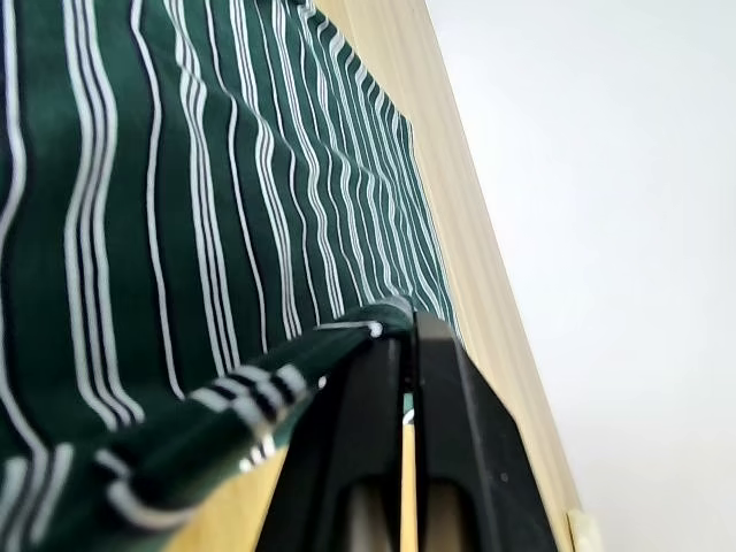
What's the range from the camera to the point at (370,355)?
around 7.2 cm
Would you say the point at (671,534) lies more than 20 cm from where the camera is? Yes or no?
yes
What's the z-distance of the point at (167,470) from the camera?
around 7.9 cm
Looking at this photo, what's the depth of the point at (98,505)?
around 7.9 cm
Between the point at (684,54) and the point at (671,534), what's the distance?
around 77.5 cm
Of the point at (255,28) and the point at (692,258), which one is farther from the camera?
the point at (692,258)
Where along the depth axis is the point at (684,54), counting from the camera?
around 54.2 cm
